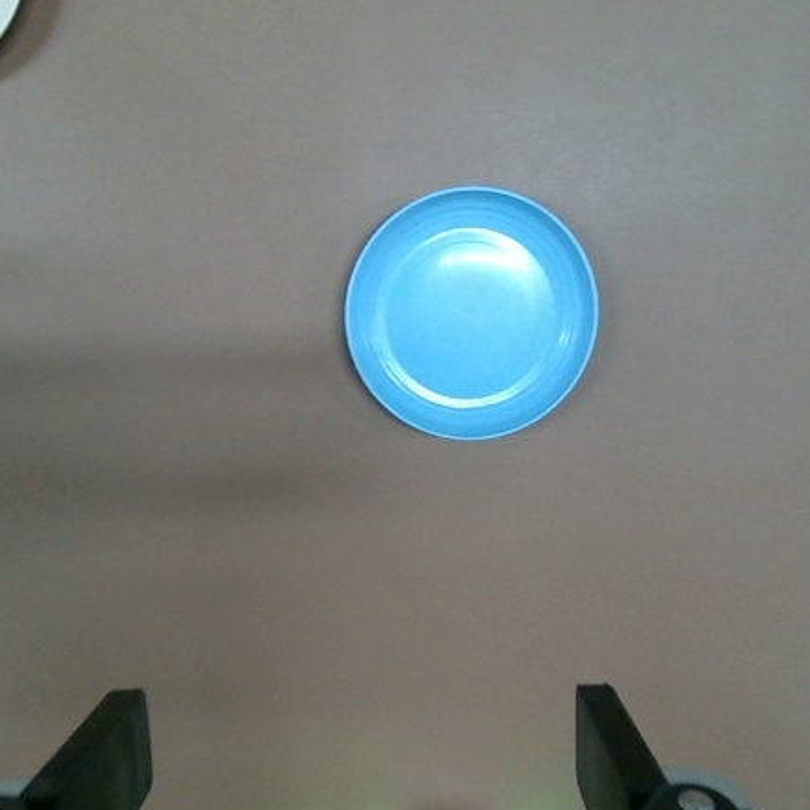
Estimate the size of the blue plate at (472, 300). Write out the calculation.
Real size: about 19.6 cm
Edges: (472, 188), (472, 438)
Apparent size = 438 - 188 = 250 px
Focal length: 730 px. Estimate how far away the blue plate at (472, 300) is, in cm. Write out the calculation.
Depth = focal length * real size / apparent size = 730 * 19.6 / 250 = 57.2 cm
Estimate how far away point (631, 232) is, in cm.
57.3
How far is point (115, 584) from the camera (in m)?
0.647
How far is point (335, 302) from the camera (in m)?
0.586
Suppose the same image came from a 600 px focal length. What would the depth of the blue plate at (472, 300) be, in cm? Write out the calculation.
Depth = focal length * real size / apparent size = 600 * 19.6 / 250 = 47.0 cm
